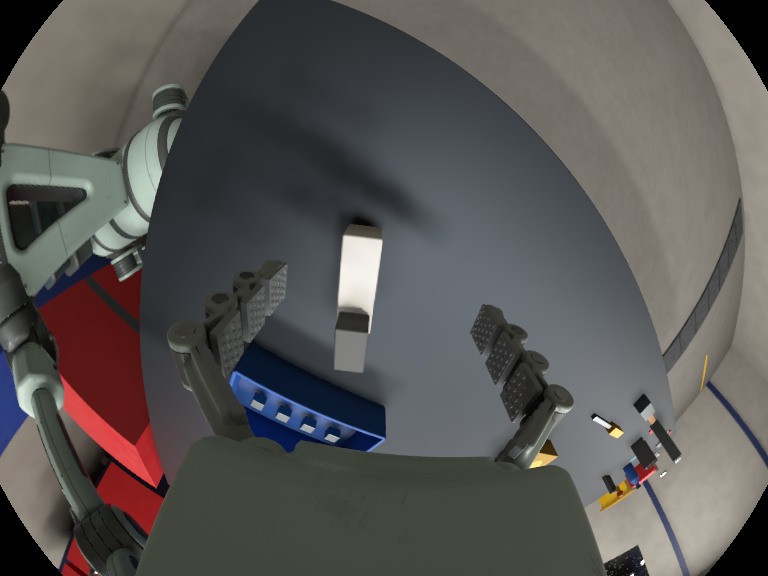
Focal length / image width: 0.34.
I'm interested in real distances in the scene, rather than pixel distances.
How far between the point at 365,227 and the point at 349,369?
141 millimetres

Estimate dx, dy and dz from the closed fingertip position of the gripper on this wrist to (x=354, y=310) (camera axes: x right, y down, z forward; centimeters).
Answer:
(-2.9, 1.5, 10.0)

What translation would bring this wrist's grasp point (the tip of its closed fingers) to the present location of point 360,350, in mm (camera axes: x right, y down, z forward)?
(-22, 50, 81)

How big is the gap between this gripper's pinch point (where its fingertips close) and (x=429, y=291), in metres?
0.157

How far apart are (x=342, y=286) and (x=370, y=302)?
0.031 metres

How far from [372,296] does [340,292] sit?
3.0 cm

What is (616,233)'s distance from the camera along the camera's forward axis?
1099mm

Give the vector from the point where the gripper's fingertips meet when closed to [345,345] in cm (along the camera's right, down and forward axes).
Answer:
(-3.5, 4.5, 7.9)

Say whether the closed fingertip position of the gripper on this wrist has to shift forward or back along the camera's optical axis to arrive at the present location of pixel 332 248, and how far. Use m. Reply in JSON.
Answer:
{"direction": "forward", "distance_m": 0.125}

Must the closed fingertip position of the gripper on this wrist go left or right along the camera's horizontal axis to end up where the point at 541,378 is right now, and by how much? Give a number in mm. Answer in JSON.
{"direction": "right", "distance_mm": 68}

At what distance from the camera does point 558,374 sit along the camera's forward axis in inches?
14.59

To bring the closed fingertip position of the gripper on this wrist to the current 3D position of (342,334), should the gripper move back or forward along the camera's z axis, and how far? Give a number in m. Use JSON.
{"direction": "forward", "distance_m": 0.074}

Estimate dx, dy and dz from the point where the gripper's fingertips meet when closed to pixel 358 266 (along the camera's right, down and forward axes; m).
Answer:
(-0.023, -0.026, 0.081)

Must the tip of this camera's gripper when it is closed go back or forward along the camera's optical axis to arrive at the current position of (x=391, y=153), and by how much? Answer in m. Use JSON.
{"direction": "forward", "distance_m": 0.084}

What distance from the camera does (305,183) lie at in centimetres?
24.4

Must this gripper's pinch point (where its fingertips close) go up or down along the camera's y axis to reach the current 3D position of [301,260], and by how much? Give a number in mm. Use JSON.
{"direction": "up", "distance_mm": 38}

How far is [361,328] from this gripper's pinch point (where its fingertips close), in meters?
0.085

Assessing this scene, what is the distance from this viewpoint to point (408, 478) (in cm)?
3.8

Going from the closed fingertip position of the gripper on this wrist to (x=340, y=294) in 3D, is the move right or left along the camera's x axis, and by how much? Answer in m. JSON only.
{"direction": "left", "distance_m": 0.041}

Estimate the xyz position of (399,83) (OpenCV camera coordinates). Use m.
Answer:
(0.015, -0.202, 0.202)
